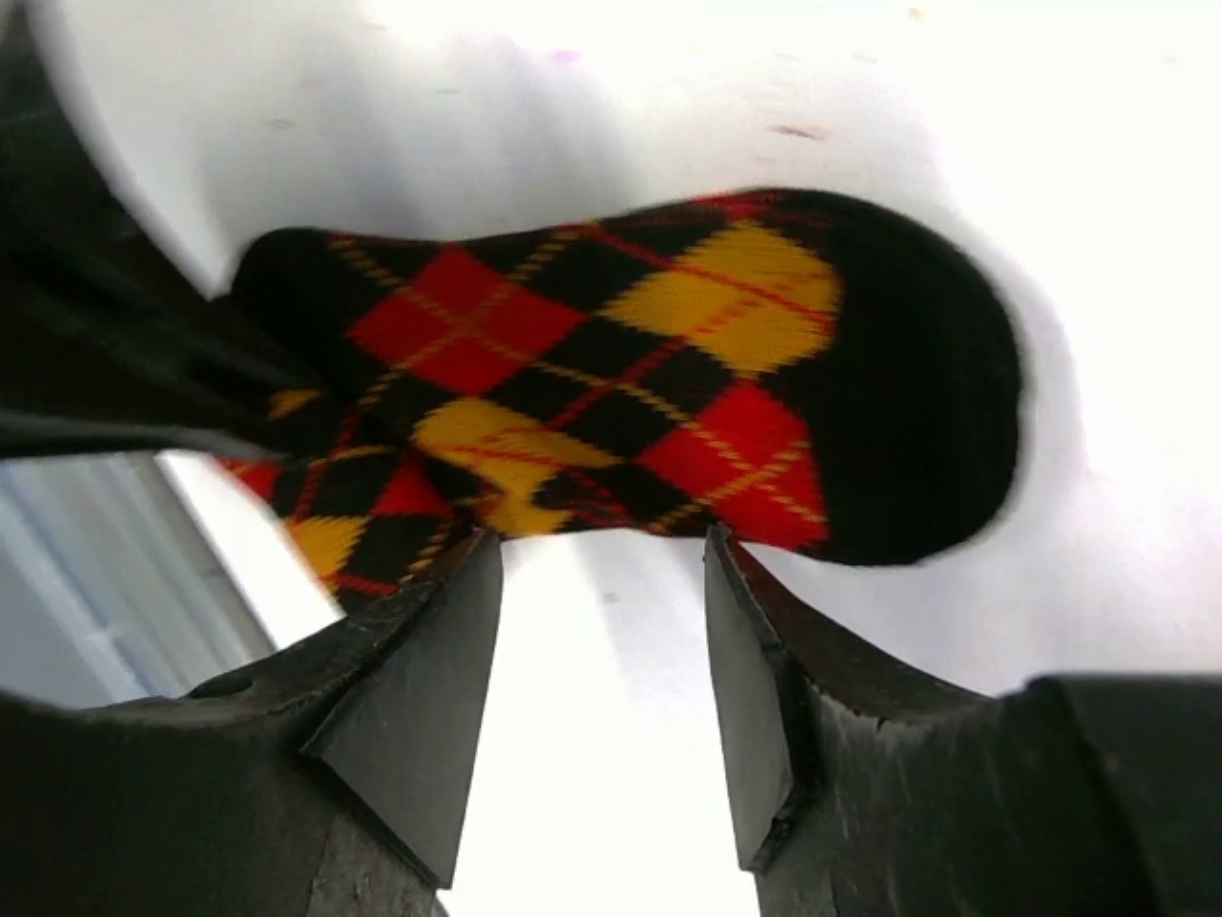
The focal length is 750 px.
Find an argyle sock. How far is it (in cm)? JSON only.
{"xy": [783, 367], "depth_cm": 15.0}
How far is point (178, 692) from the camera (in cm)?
29.9
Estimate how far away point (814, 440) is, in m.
0.15
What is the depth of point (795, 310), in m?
0.15
